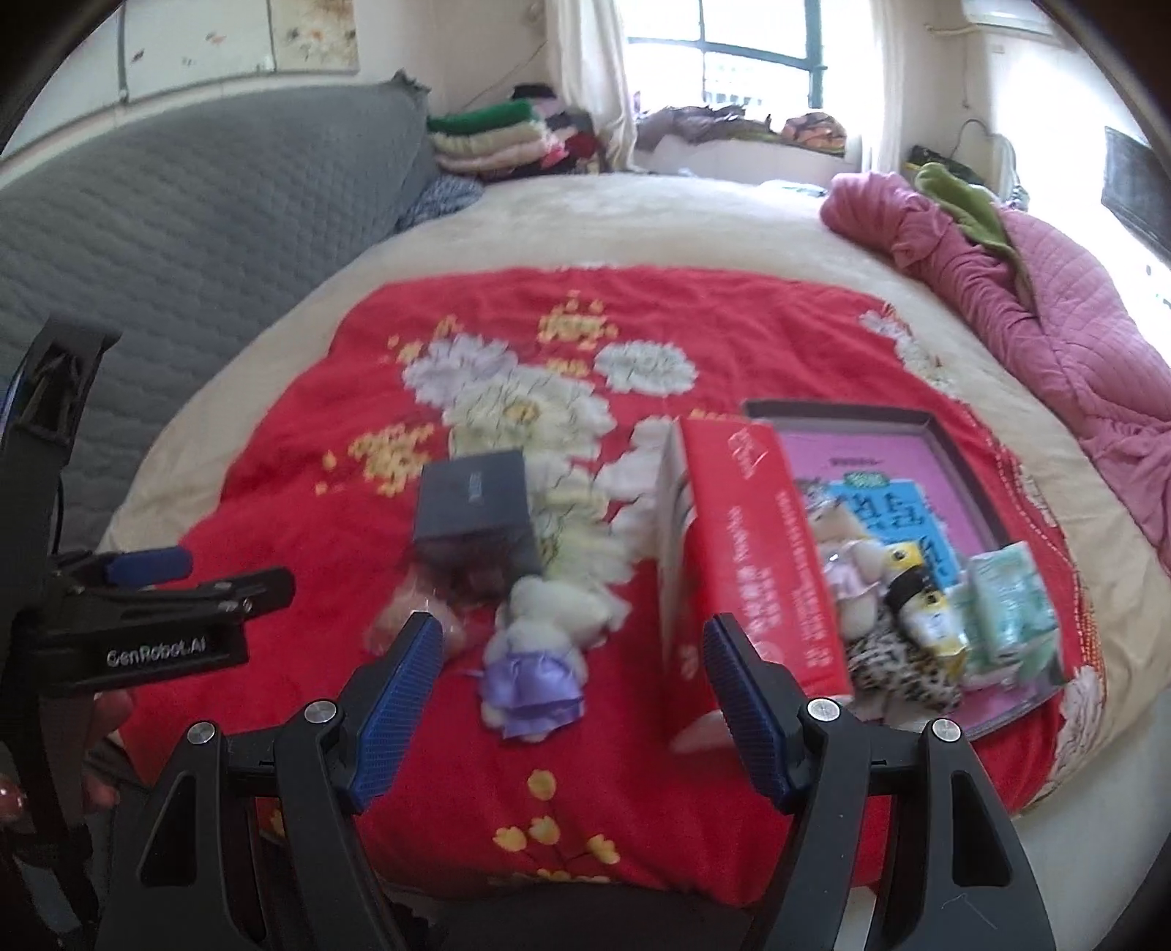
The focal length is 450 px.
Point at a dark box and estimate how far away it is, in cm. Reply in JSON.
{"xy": [473, 526], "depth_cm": 25.8}
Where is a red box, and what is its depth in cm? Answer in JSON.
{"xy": [738, 549], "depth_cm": 20.5}
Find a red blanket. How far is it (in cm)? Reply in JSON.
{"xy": [319, 497], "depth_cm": 35.8}
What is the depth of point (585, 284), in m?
0.590
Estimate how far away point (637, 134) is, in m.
2.019
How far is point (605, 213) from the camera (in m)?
0.972
